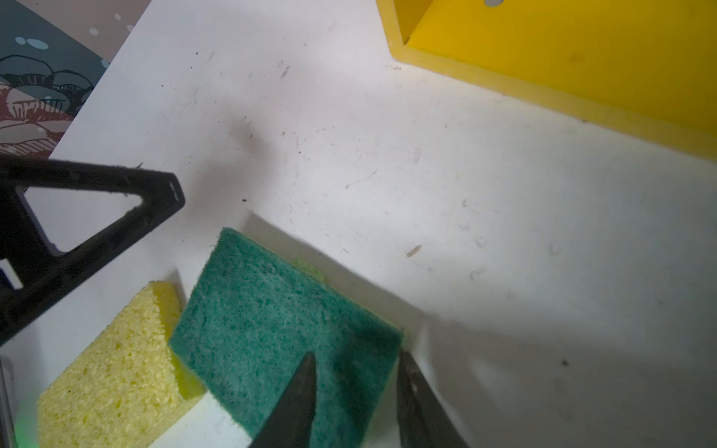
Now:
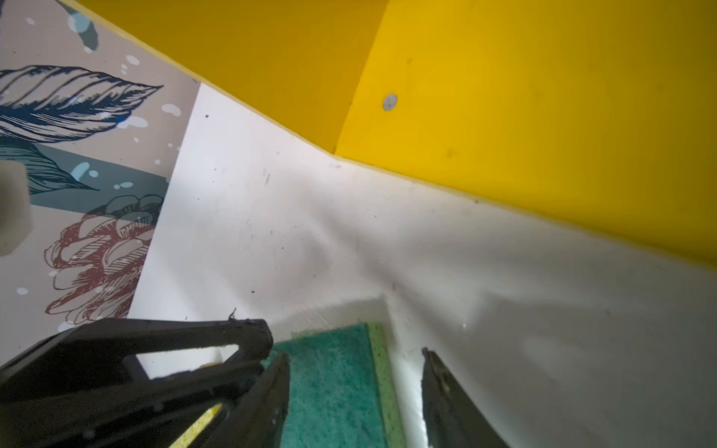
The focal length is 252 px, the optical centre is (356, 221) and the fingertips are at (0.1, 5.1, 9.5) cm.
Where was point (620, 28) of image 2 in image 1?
out of view
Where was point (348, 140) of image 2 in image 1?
[429, 33]
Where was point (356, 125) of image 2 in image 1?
[443, 17]
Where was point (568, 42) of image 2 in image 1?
out of view
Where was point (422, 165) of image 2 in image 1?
[534, 68]
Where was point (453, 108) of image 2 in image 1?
[583, 12]
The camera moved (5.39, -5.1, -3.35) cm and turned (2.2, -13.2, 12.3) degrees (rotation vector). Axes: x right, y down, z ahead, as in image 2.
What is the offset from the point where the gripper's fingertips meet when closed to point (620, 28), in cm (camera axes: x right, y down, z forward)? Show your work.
Same point in image 1: out of view, so can't triangulate
Estimated depth ≈ 9.0 cm
Right of the camera ≈ 9.4 cm
Down from the camera ≈ -6.4 cm
Offset = (right, down, depth) - fingertips = (9.4, -6.4, 9.0) - (0.1, 5.1, 9.5) = (9.3, -11.5, -0.5) cm
Between the fingers? no
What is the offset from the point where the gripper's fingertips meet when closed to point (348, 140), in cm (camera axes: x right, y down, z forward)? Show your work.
Same point in image 1: (429, 33)
Lens distortion: small
Without the rotation = (429, 33) rotated by (-2.2, 13.2, -12.3) degrees = (449, 16)
Shift in y = 16 - 140 = -124 px
Pixels from centre = 16 - 221 = -205 px
Depth = (focal length × move down - pixels from centre × move ahead) / shift = (252 × (-5.1) - (-205) × (-3.35)) / (-124) = (-1285.2 - 686.75) / (-124) = -1971.95 / (-124) = 15.9 cm
Right of the camera ≈ -0.5 cm
Down from the camera ≈ -4.8 cm
Offset = (right, down, depth) - fingertips = (-0.5, -4.8, 15.9) - (0.1, 5.1, 9.5) = (-0.6, -9.9, 6.4) cm
Between the fingers? no
